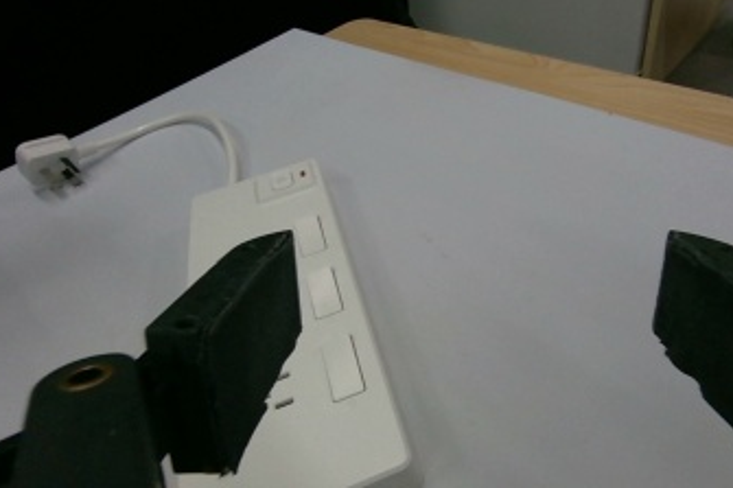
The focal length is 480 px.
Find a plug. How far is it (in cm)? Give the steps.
Location: (47, 154)
Opposite edges: (44, 139), (52, 186)
Span in pixels = √((52 − 44)² + (186 − 139)²) = 48 px
Actual span ≈ 3.8 cm
Depth = focal length × actual span / span in pixels = 480 × 3.8 / 48 = 38.0 cm
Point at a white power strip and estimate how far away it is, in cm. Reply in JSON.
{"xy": [327, 440], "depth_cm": 17.8}
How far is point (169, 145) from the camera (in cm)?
40.9
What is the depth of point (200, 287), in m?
0.078
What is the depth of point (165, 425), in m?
0.067
